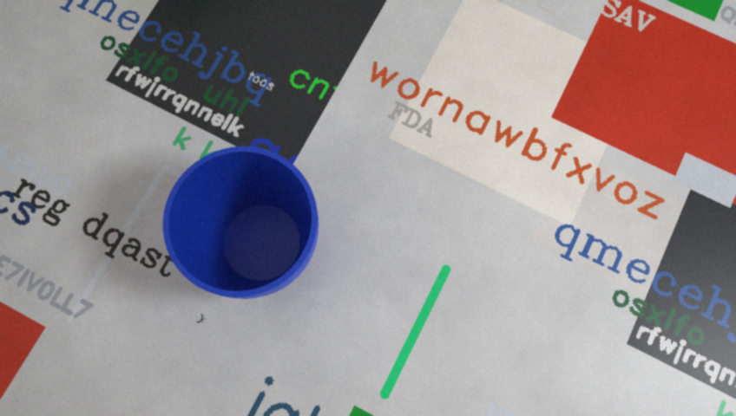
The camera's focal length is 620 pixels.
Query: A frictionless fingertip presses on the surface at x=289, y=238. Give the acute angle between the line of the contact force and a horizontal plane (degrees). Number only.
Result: 90
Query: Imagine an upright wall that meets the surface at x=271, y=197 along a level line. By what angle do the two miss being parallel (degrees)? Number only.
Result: 20
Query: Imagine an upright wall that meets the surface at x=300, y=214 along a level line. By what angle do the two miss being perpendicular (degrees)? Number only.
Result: 72
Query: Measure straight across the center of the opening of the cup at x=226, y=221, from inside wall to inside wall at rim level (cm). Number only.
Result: 6.5
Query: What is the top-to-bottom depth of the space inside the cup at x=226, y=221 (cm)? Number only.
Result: 5.9
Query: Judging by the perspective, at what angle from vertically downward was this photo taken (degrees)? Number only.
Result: 13
